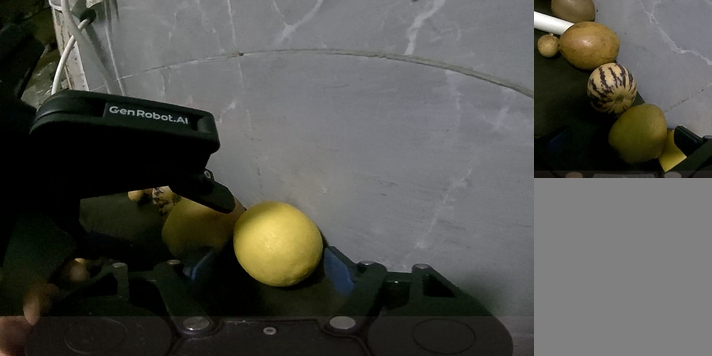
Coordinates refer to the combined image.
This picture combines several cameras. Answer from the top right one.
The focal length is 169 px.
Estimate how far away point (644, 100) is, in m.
0.229
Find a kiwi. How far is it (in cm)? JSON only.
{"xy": [573, 6], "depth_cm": 19.1}
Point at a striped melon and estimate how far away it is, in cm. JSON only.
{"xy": [612, 90], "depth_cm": 14.9}
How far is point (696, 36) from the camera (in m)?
0.144
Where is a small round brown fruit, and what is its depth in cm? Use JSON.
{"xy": [548, 45], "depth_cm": 17.0}
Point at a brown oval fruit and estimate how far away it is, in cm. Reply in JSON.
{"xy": [589, 45], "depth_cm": 16.3}
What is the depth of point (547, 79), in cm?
17.4
